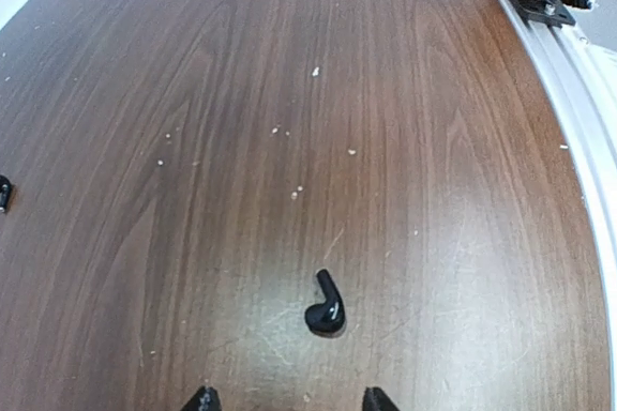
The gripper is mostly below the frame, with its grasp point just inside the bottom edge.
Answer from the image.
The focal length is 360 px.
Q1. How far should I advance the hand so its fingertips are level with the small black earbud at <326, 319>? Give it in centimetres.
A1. ~6.3 centimetres.

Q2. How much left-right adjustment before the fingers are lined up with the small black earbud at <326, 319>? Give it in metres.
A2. 0.016 metres right.

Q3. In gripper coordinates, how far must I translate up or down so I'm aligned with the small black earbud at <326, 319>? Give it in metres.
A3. 0.020 metres down.

